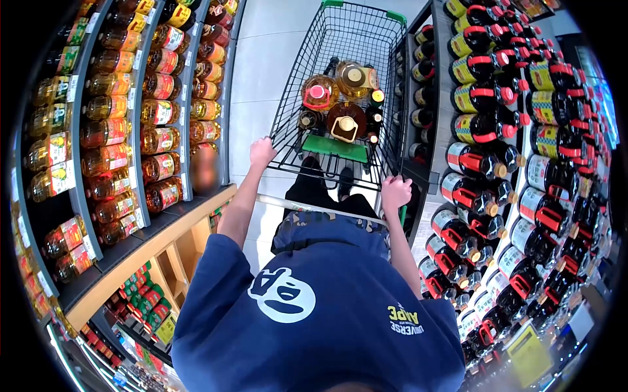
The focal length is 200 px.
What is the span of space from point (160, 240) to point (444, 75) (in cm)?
140.8

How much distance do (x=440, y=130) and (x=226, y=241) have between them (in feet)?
2.260

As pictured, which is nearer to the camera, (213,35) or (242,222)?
(242,222)

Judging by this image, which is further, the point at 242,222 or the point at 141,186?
the point at 141,186

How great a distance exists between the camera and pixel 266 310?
0.698 feet

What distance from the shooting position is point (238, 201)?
0.428 meters

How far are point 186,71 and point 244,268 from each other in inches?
47.87

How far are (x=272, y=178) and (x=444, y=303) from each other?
1.612 meters

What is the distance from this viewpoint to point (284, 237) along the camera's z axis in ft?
1.748

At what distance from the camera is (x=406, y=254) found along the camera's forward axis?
493mm

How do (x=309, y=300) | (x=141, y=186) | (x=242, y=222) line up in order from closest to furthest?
(x=309, y=300)
(x=242, y=222)
(x=141, y=186)

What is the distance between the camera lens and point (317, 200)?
82.3cm

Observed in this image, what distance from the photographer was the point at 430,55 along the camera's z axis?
0.654 metres

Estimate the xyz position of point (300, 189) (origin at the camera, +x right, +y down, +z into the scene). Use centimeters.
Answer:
(-7.4, -2.6, 83.4)

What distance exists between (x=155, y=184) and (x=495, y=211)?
153.5 cm

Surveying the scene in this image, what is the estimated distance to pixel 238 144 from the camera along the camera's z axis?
57.63 inches

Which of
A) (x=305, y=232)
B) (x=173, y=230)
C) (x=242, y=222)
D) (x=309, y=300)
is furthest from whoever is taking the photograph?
(x=173, y=230)

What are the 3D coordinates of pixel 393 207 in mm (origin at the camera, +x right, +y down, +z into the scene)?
(221, 34, 572)

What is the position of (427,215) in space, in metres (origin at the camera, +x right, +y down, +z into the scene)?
(0.400, 0.071, 0.662)

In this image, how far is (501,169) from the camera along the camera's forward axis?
1.116ft

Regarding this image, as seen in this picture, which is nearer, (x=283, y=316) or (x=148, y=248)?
(x=283, y=316)

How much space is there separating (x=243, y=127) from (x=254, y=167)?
1.057 m

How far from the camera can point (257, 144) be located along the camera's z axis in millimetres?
596
